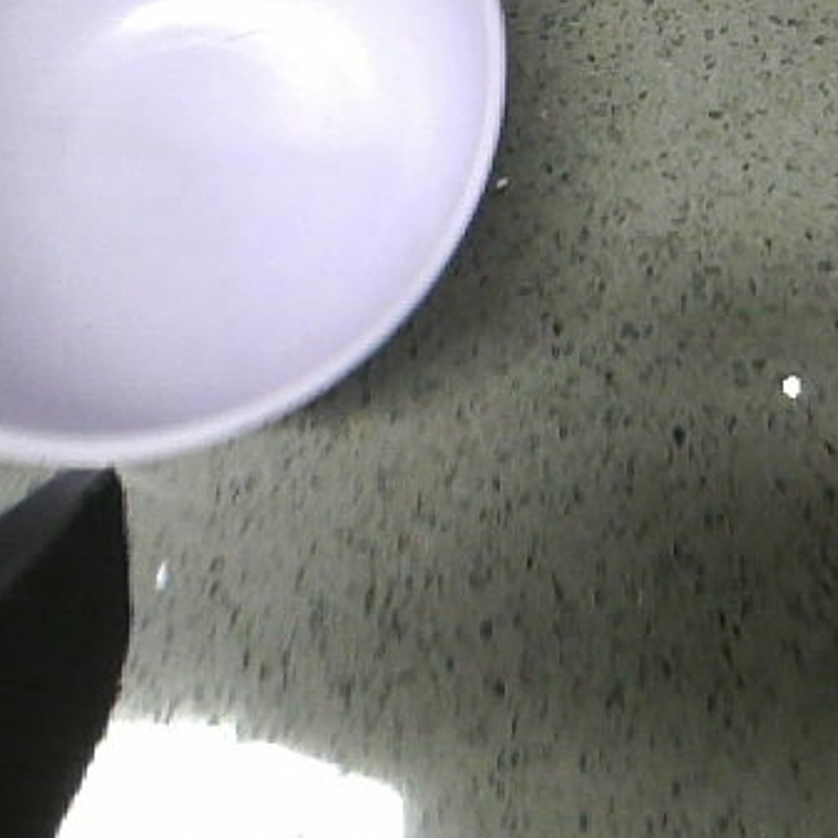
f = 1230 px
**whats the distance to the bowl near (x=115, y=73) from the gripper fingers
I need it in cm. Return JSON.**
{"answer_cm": 17.9}

